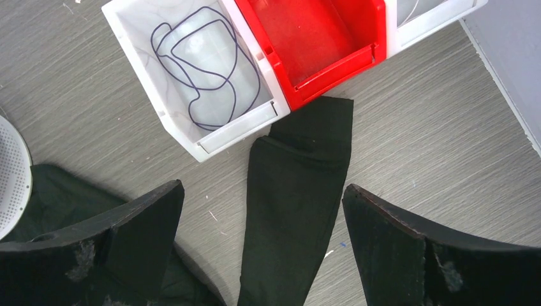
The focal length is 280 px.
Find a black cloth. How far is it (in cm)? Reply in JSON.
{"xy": [299, 156], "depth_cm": 33.2}
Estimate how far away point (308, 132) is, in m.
0.329
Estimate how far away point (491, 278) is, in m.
0.054
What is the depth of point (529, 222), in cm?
32.9
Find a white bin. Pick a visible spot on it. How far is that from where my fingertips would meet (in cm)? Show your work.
Where the fingertips would meet: at (261, 189), depth: about 14.9 cm
White bin: at (217, 98), depth: about 34.3 cm
Forward = object depth - fingertip depth = 34.3 - 14.9 = 19.4 cm
Right of the fingertips: about -5.9 cm
Down from the fingertips: about -9.0 cm
Total distance = sqrt(forward^2 + right^2 + down^2) = sqrt(19.4^2 + (-5.9)^2 + (-9.0)^2) = 22.2 cm
